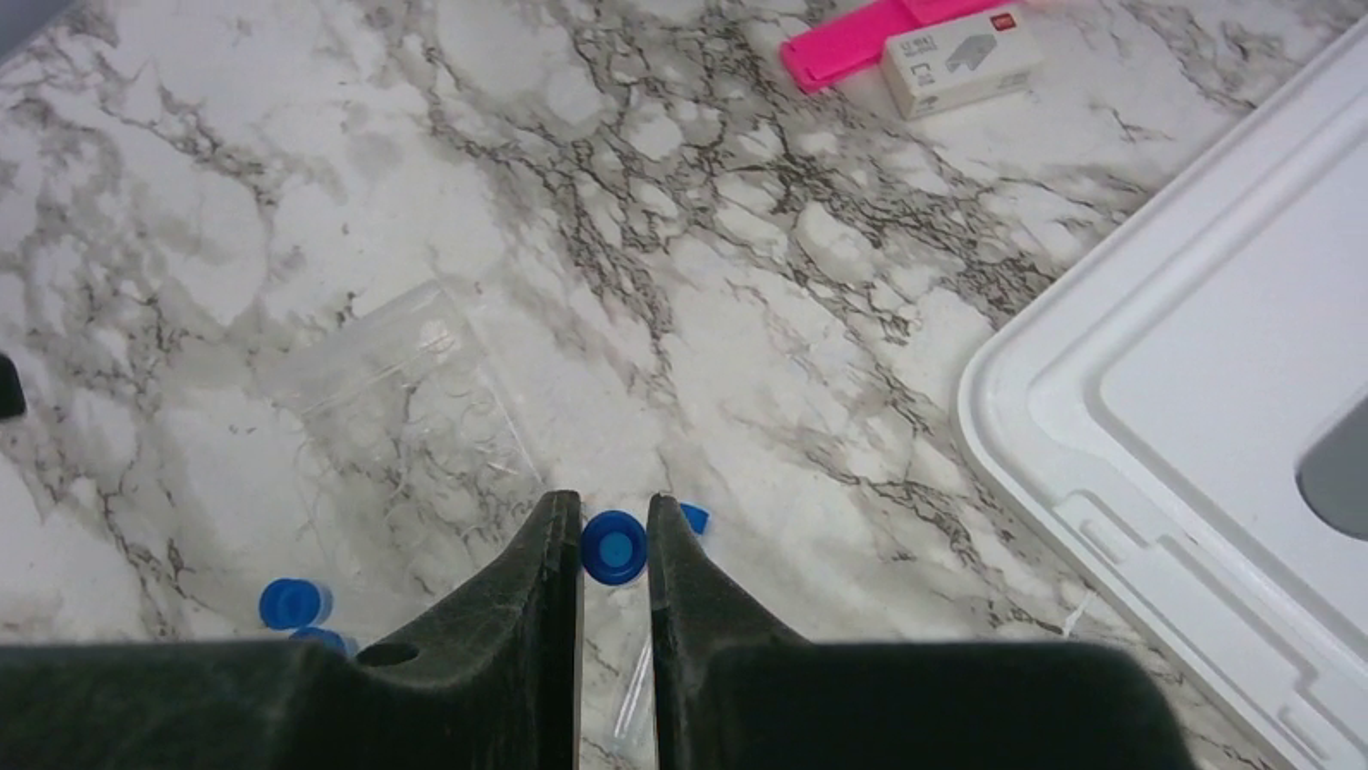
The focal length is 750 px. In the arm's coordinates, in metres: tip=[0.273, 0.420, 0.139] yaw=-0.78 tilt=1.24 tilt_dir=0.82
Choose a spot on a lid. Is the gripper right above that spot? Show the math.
Lid: pixel (1157, 394)
Going straight down, the gripper lands at: (664, 593)
Gap right in the picture ≈ 0.169 m
Gap up in the picture ≈ 0.058 m
Picture right, in the arm's axes = (cos(yaw), sin(yaw)) = (cos(-0.78), sin(-0.78)) = (0.711, -0.703)
Picture up, in the arm's axes = (-sin(yaw), cos(yaw)) = (0.703, 0.711)
Move = gap right · picture right + gap up · picture up = 0.169 · (0.711, -0.703) + 0.058 · (0.703, 0.711) = (0.161, -0.078) m
Goal = tip + move = (0.273, 0.420) + (0.161, -0.078) = (0.434, 0.342) m
Length of the move = √(0.161² + (-0.078)²) = 0.179 m
Lined up (within 0.02 m)? 0.179 ≥ 0.02, so no
